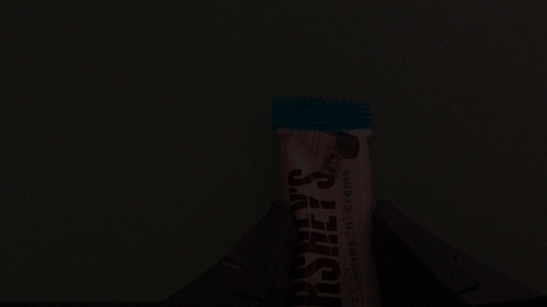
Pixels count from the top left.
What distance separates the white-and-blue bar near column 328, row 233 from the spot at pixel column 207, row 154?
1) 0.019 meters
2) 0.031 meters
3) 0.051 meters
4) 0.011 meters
3
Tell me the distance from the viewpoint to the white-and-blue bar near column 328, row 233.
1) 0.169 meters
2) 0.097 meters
2
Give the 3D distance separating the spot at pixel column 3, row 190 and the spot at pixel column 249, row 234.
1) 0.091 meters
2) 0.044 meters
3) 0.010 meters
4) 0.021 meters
1
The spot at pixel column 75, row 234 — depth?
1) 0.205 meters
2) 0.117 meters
2
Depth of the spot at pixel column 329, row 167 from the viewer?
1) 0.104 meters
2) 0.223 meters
1
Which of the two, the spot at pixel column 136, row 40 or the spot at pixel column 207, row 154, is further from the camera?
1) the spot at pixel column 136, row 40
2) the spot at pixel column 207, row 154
1
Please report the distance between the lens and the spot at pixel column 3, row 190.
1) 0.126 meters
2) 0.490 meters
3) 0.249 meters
1
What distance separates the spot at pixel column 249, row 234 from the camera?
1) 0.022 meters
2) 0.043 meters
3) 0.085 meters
3
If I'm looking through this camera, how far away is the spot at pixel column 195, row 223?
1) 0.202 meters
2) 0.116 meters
2
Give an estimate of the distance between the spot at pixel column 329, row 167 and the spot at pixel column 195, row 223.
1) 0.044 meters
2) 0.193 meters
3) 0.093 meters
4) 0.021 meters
1
